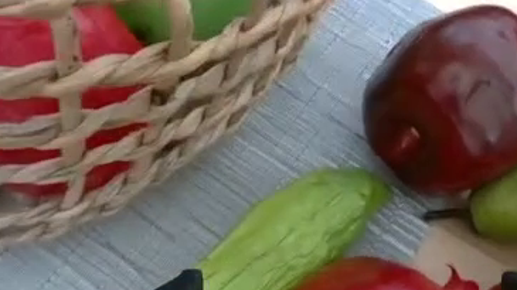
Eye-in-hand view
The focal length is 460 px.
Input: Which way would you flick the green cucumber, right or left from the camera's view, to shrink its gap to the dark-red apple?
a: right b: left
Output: a
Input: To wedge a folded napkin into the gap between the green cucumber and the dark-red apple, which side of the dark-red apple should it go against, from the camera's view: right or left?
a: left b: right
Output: a
